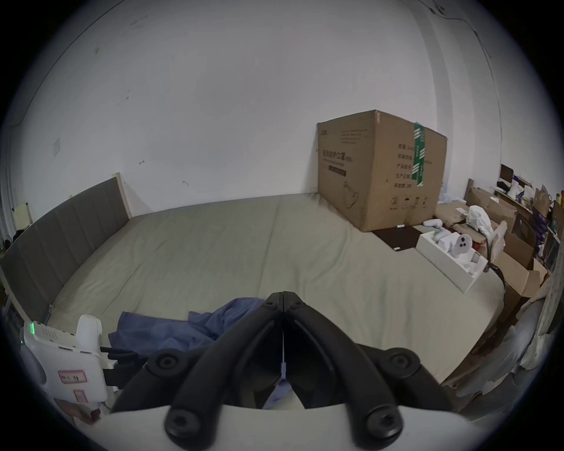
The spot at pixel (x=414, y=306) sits 30.3 cm from the camera.
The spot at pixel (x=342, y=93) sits 86.7 cm from the camera.
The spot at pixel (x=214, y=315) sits 31.0 cm from the camera.
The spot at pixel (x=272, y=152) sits 102.0 cm from the camera.
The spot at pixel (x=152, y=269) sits 46.5 cm from the camera.
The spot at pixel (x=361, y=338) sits 26.7 cm from the camera.
